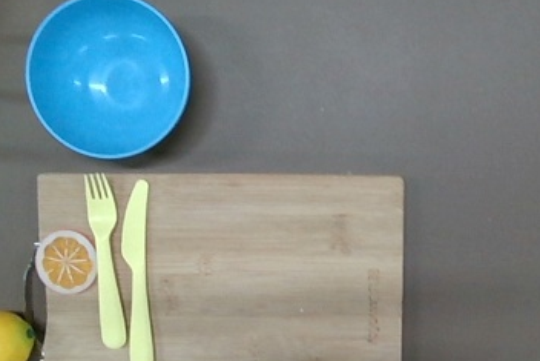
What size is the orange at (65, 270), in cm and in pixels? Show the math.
Real size: about 5.7 cm
Endpoints: (65, 231), (65, 294)
Size in pixels = 294 - 231 = 63 px
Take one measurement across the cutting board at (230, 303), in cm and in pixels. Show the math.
Real size: about 32.2 cm
Endpoints: (48, 302), (401, 304)
Size in pixels = sqrt((401 - 48)^2 + (304 - 302)^2) = 353 px
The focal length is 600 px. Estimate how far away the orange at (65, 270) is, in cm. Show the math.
Distance = focal length * real size / size in pixels = 600 * 5.7 / 63 = 54.3 cm
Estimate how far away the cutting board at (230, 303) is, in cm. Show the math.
Distance = focal length * real size / size in pixels = 600 * 32.2 / 353 = 54.7 cm
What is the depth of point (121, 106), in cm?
53.0
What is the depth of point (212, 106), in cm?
54.0
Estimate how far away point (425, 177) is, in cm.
54.5
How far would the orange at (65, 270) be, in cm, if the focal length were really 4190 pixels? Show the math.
Distance = focal length * real size / size in pixels = 4190 * 5.7 / 63 = 379.1 cm
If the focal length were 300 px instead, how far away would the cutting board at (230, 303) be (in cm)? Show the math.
Distance = focal length * real size / size in pixels = 300 * 32.2 / 353 = 27.4 cm
